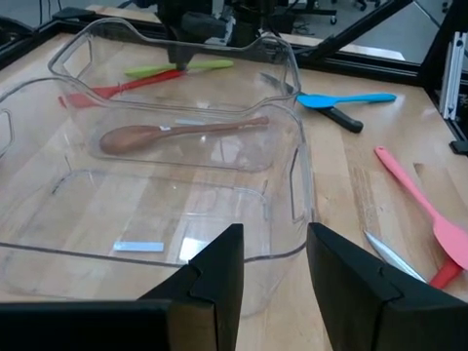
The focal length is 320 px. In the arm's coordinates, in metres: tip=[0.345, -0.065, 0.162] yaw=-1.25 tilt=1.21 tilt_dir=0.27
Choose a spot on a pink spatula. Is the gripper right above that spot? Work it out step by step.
Pink spatula: pixel (463, 252)
Where the gripper would land: below the picture
Offset right in the picture ≈ 0.221 m
Offset up in the picture ≈ 0.111 m
Picture right, in the arm's axes = (cos(yaw), sin(yaw)) = (cos(-1.25), sin(-1.25)) = (0.315, -0.949)
Picture up, in the arm's axes = (-sin(yaw), cos(yaw)) = (0.949, 0.315)
Move = offset right × picture right + offset up × picture up = 0.221 × (0.315, -0.949) + 0.111 × (0.949, 0.315) = (0.175, -0.175) m
Target = tip + move = (0.345, -0.065) + (0.175, -0.175) = (0.520, -0.240) m
Length of the move = √(0.175² + (-0.175)²) = 0.247 m
Lined up (within 0.02 m)? 0.247 ≥ 0.02, so no
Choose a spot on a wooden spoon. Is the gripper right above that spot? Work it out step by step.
Wooden spoon: pixel (128, 137)
Where the gripper would land: below the picture
Offset right in the picture ≈ -0.139 m
Offset up in the picture ≈ 0.267 m
Picture right, in the arm's axes = (cos(yaw), sin(yaw)) = (cos(-1.25), sin(-1.25)) = (0.315, -0.949)
Picture up, in the arm's axes = (-sin(yaw), cos(yaw)) = (0.949, 0.315)
Move = offset right × picture right + offset up × picture up = -0.139 × (0.315, -0.949) + 0.267 × (0.949, 0.315) = (0.210, 0.216) m
Target = tip + move = (0.345, -0.065) + (0.210, 0.216) = (0.555, 0.151) m
Length of the move = √(0.210² + 0.216²) = 0.301 m
Lined up (within 0.02 m)? 0.301 ≥ 0.02, so no
